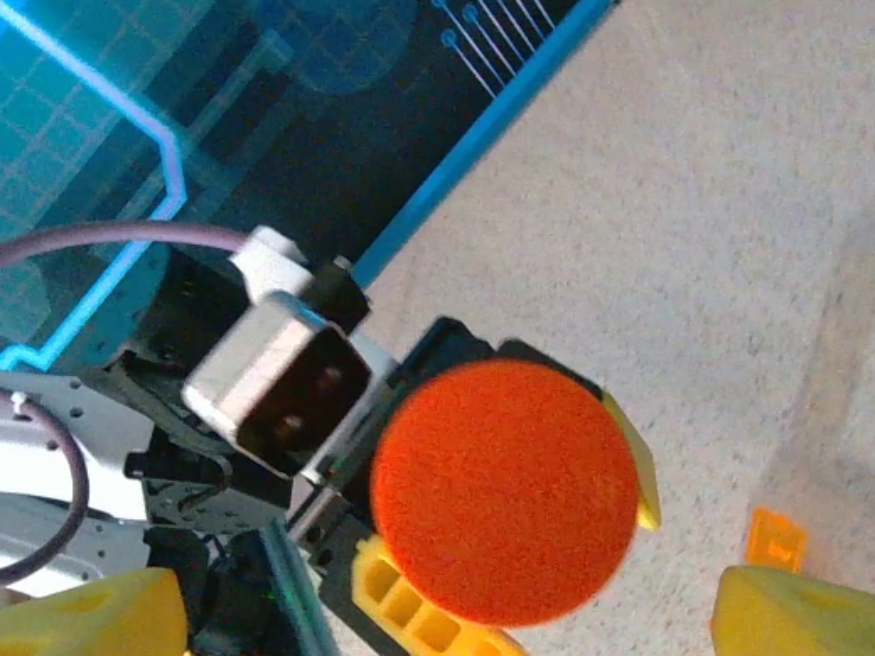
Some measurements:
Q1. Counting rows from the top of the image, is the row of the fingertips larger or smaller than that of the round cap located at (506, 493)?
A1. larger

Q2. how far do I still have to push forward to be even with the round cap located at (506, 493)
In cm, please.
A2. roughly 2.9 cm

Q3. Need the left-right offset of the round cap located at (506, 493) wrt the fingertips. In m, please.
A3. right 0.011 m

